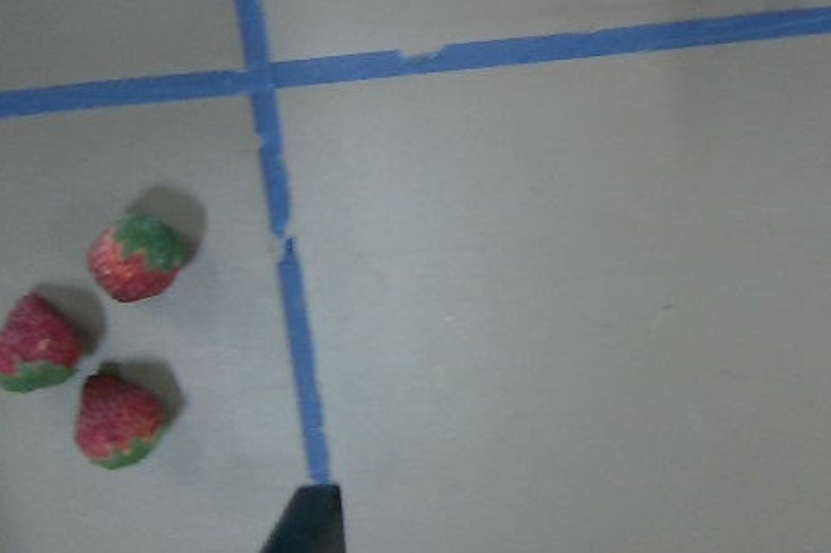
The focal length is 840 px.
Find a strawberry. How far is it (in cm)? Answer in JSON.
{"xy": [33, 352], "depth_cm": 31.9}
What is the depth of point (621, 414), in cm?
35.4
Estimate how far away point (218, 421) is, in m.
0.35
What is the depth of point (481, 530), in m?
0.37
